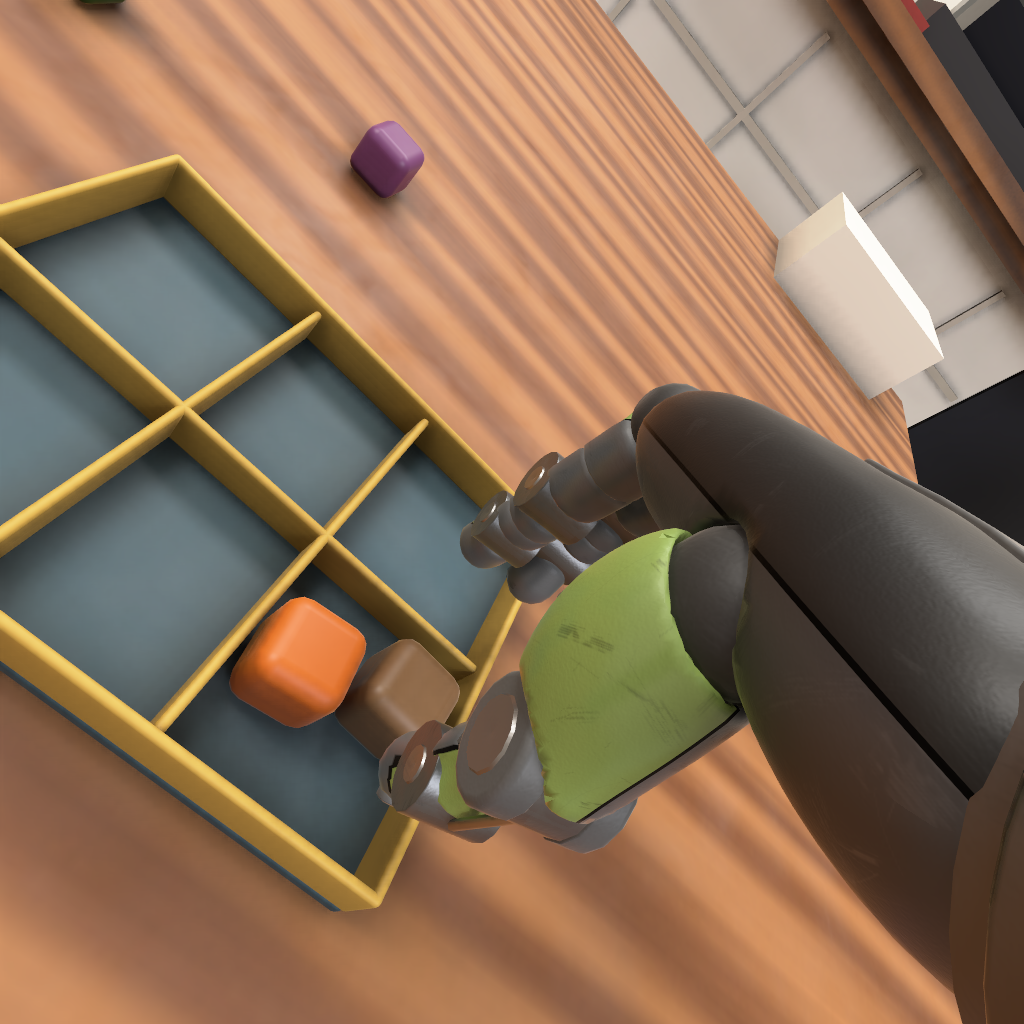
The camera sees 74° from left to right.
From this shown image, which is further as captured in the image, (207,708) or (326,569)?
(326,569)

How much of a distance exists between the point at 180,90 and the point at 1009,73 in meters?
1.27

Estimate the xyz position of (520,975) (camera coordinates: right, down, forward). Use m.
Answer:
(0.003, 0.141, 0.207)

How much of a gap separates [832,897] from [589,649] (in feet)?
1.08

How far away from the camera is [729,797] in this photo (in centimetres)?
31.3

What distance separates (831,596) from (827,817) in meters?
0.02

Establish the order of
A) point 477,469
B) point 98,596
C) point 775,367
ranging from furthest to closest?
point 775,367, point 477,469, point 98,596

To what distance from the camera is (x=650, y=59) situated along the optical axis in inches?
41.43

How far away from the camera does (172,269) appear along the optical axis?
230 mm

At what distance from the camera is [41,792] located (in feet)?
0.50

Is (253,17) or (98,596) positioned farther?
(253,17)

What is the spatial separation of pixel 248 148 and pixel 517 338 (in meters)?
0.15

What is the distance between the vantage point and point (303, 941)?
0.17 meters

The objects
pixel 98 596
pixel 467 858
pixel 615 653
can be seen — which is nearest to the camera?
pixel 615 653

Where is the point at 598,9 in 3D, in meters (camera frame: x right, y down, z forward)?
(0.104, -0.603, 0.815)

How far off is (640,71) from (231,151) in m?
0.71

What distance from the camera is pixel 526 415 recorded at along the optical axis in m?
0.34

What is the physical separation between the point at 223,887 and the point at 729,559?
153 millimetres

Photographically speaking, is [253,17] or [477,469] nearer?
[477,469]

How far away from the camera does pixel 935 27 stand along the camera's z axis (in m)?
1.02

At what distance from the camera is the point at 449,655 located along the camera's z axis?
0.22m

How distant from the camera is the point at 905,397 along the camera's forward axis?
4.015 feet

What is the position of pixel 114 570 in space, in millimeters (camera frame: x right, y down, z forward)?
(-103, 15, 176)
